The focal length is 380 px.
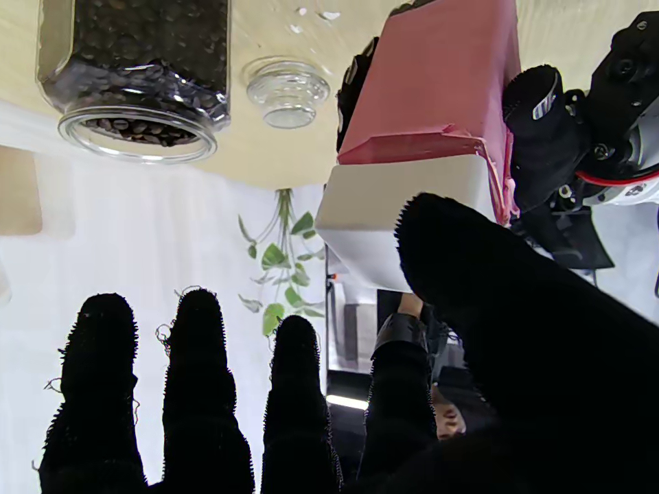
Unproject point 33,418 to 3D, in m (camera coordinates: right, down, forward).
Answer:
(-0.363, 0.211, 0.419)

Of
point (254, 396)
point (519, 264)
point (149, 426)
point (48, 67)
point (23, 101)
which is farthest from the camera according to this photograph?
point (254, 396)

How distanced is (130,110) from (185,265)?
21.84 inches

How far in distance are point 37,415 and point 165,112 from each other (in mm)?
448

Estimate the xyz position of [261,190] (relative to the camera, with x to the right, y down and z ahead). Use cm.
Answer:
(-18.4, -15.2, 99.7)

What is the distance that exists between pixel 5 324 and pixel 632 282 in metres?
3.287

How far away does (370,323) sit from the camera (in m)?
3.279

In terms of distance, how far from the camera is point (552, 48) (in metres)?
0.396

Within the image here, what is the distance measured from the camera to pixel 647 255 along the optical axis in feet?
8.689

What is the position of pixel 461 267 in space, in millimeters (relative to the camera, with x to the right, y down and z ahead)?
(23, 4, 70)

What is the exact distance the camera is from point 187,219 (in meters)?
0.736

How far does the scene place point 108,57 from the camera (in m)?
0.184

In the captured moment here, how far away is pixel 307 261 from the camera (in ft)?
3.811

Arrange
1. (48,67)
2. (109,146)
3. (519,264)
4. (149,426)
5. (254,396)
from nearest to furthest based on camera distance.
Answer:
(519,264), (48,67), (109,146), (149,426), (254,396)

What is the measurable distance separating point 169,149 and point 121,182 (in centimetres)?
40.3

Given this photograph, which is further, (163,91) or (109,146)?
(109,146)

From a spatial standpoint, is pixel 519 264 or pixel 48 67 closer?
pixel 519 264

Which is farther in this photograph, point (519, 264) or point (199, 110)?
point (199, 110)

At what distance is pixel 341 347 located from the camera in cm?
343.6

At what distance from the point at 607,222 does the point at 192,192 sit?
2.871 meters

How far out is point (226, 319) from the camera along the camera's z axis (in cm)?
81.9

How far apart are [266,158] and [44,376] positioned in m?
0.515

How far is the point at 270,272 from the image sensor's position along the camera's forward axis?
105.5 cm
